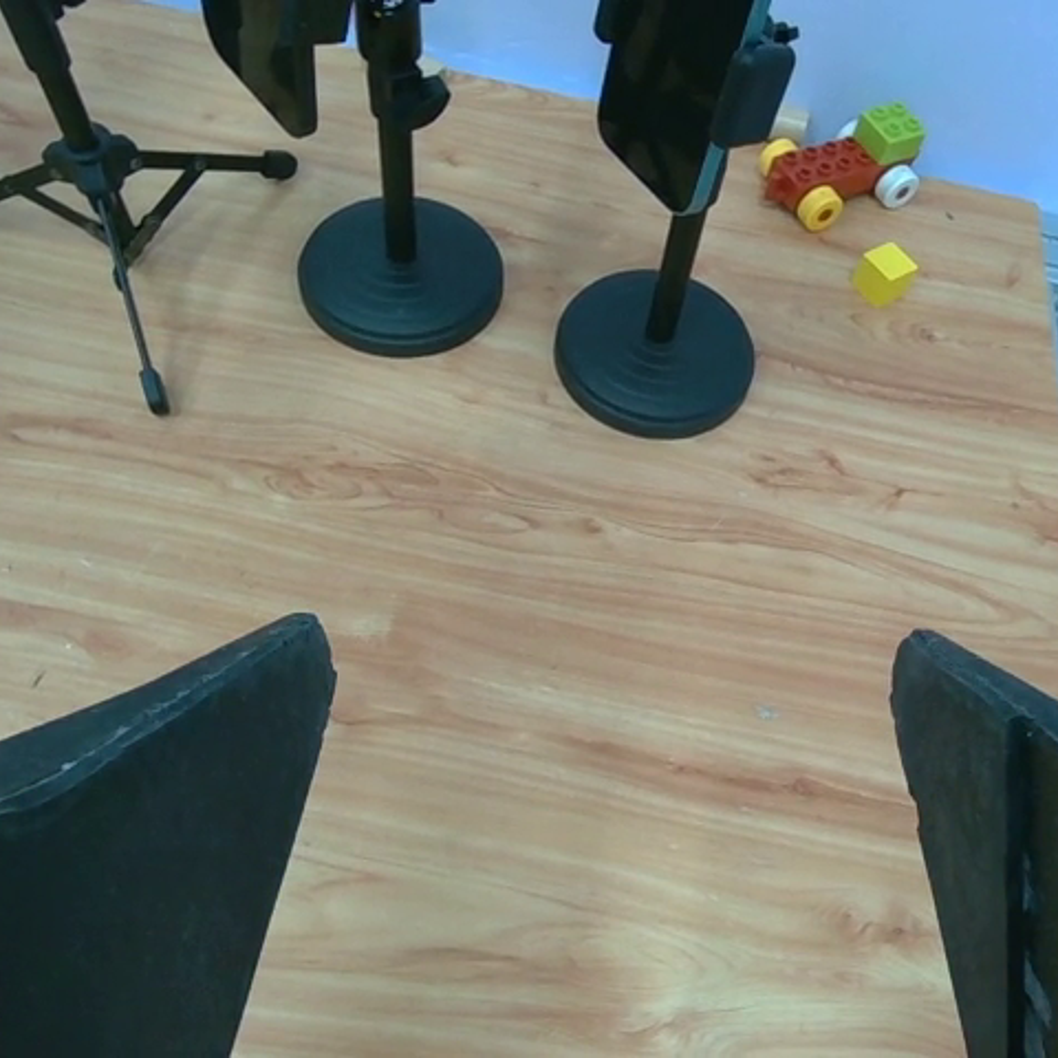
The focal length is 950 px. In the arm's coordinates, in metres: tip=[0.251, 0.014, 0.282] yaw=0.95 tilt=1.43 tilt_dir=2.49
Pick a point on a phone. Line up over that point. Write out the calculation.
Phone: at (684, 76)
Where the gripper would land: (526, 922)
Offset right in the image ≈ 0.031 m
Offset up in the image ≈ 0.254 m
Image right, in the arm's axes = (cos(yaw), sin(yaw)) = (cos(0.95), sin(0.95)) = (0.582, 0.813)
Image up, in the arm's axes = (-sin(yaw), cos(yaw)) = (-0.813, 0.582)
Move = offset right · image right + offset up · image up = 0.031 · (0.582, 0.813) + 0.254 · (-0.813, 0.582) = (-0.188, 0.173) m
Target = tip + move = (0.251, 0.014) + (-0.188, 0.173) = (0.063, 0.187) m
Length of the move = √((-0.188)² + 0.173²) = 0.255 m
Lined up before the move (within 0.02 m)? 0.255 ≥ 0.02, so no
